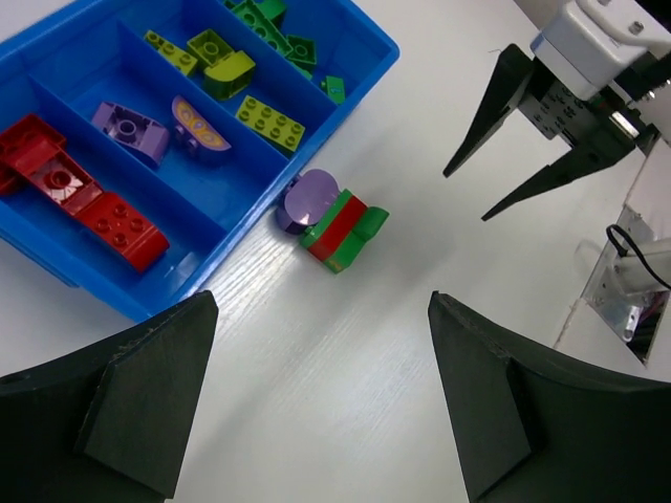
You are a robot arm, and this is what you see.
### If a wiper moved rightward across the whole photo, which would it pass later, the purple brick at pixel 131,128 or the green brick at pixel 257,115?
the green brick

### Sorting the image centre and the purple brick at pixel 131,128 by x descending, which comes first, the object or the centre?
the centre

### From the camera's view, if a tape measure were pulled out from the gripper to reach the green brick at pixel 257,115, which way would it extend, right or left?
left

